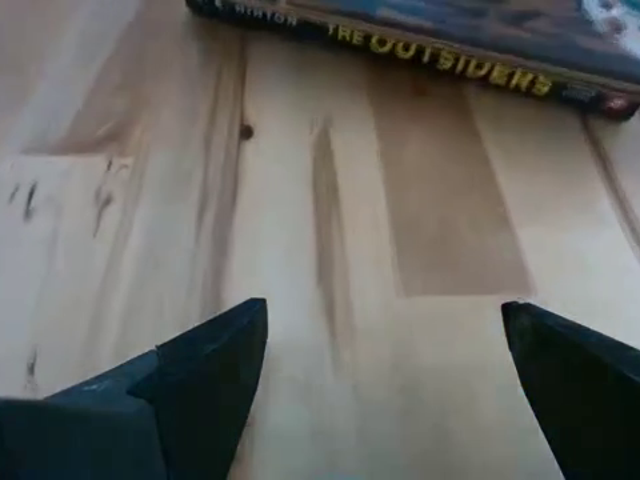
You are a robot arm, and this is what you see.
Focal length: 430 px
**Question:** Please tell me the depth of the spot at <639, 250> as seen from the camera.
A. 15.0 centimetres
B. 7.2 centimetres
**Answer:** A

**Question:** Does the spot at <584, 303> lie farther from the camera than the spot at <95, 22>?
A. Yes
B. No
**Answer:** B

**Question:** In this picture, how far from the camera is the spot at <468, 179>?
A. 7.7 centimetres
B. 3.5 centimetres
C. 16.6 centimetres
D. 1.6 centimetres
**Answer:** C

